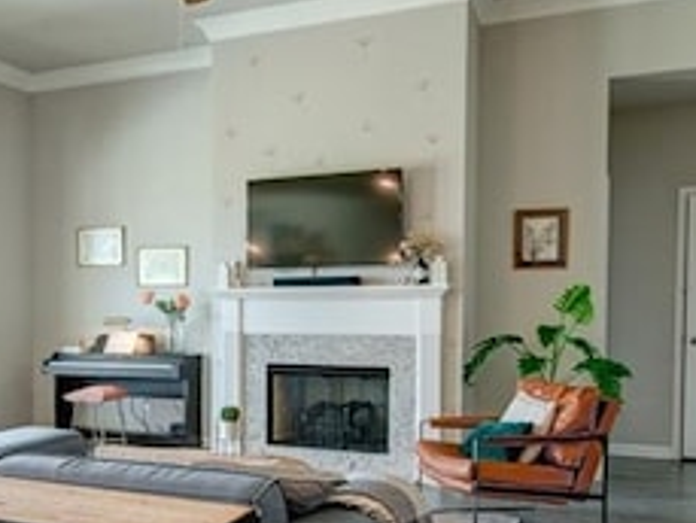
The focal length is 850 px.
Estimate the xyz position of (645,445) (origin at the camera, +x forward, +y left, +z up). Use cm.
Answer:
(719, -224, -148)

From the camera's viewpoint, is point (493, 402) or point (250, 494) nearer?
point (250, 494)

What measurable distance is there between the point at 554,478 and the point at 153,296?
363 cm

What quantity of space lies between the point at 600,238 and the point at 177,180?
320cm

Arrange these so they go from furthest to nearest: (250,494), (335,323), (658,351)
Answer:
1. (658,351)
2. (335,323)
3. (250,494)

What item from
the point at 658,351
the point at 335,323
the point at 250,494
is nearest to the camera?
the point at 250,494

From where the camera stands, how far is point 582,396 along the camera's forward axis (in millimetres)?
4681

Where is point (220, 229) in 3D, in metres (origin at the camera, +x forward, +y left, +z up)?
(6.31, 1.00, 0.23)

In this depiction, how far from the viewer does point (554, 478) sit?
4.48 metres

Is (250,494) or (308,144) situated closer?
(250,494)

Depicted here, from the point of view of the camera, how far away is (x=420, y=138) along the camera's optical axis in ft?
19.5

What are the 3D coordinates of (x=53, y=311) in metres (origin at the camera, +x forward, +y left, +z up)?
(7.22, 2.66, -0.45)

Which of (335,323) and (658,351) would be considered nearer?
(335,323)

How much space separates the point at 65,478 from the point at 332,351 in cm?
350

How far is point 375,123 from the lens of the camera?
6.03 m

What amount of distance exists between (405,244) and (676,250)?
2544 millimetres

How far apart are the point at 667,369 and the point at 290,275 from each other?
3104 millimetres

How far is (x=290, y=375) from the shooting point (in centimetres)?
611

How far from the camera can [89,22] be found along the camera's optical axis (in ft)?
19.9

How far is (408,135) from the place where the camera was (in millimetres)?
5972

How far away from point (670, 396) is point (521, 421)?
2.74 metres

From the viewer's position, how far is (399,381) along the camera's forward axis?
5.80m

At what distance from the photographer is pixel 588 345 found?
19.1 ft
